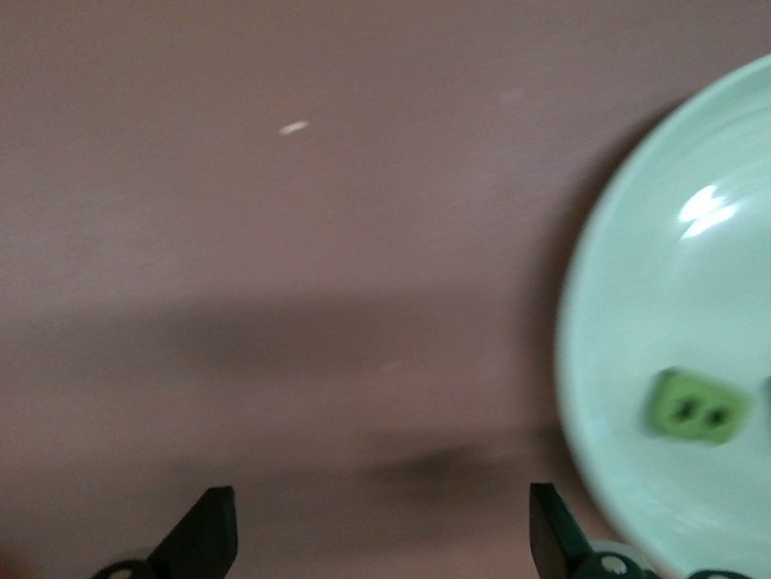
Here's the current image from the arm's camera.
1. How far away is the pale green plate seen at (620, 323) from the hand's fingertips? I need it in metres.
From the end effector fingertips to the pale green plate seen at (620, 323) it is 0.105 metres.
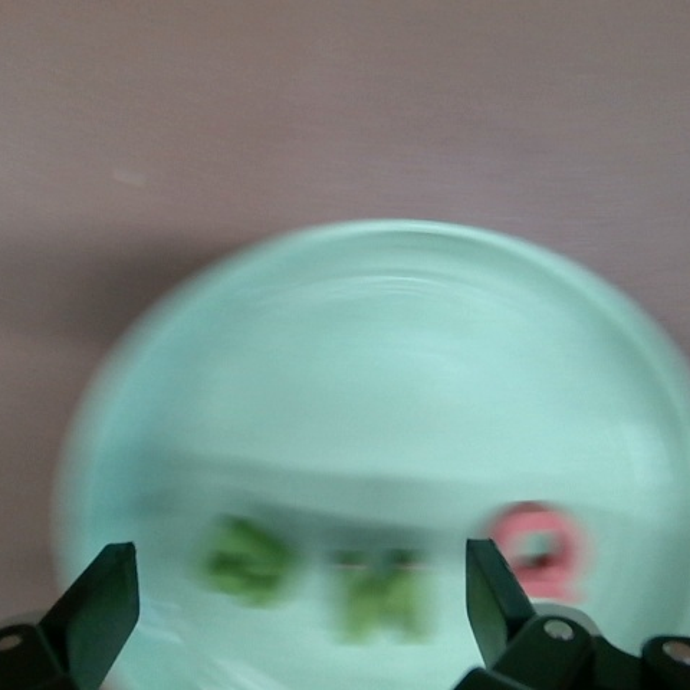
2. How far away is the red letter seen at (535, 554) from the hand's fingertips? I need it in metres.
From the end effector fingertips to the red letter seen at (535, 554) it is 0.081 metres.
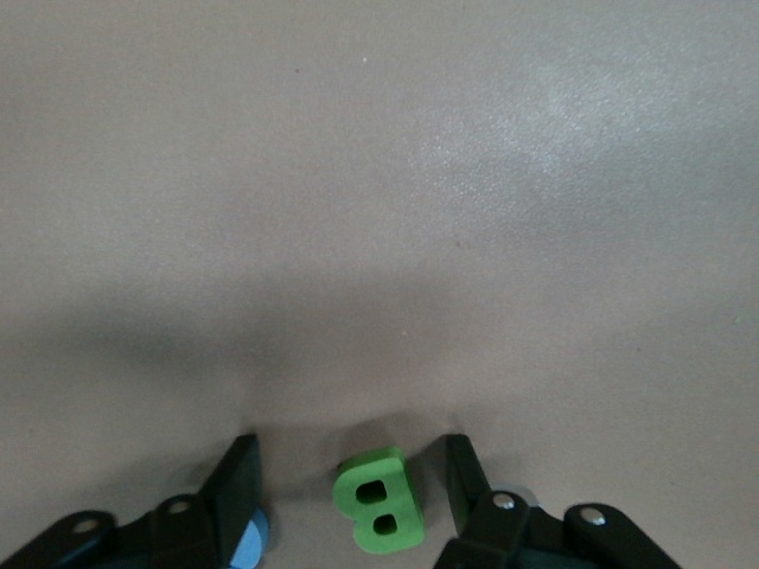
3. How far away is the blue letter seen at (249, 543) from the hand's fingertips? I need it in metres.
From the end effector fingertips to the blue letter seen at (249, 543) it is 0.043 metres.
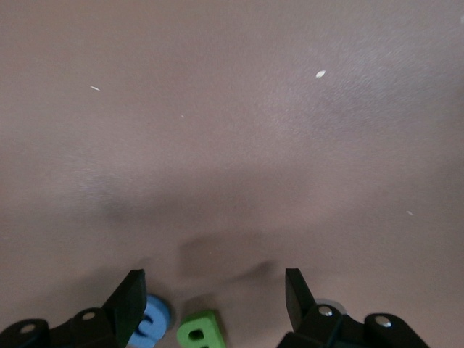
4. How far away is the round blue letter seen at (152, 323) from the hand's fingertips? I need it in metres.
From the end effector fingertips to the round blue letter seen at (152, 323) it is 0.053 metres.
